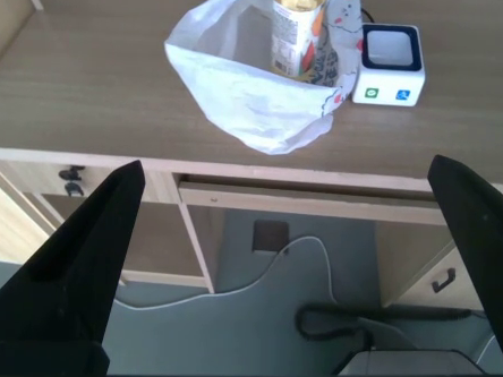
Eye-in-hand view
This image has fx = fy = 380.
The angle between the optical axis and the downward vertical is 33°.
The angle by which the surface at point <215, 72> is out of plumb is 35°.
